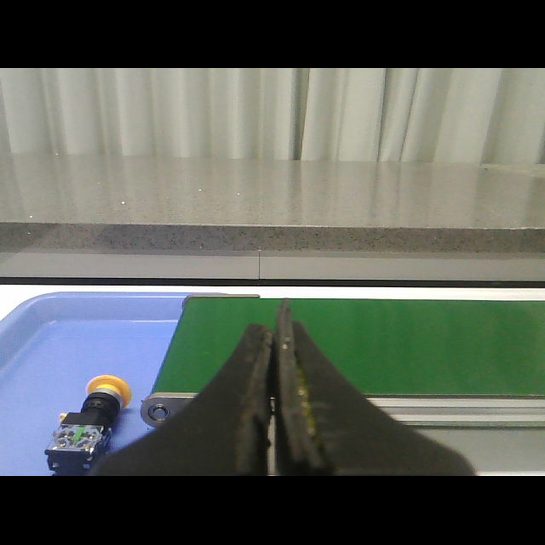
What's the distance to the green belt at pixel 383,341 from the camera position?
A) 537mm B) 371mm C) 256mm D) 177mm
B
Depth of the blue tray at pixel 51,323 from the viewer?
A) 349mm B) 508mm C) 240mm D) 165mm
B
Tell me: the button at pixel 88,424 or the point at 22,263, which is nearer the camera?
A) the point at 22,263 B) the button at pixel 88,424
B
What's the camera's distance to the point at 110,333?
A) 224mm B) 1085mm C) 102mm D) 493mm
D
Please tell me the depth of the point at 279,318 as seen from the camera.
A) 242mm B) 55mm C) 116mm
C
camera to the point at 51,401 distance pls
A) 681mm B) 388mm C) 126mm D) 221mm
B
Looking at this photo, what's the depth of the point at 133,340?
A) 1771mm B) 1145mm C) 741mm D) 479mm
D
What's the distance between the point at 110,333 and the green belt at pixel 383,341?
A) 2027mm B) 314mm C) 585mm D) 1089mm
B
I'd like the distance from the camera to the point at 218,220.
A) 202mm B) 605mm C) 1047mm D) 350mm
B
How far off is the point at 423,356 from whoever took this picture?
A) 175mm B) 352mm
B
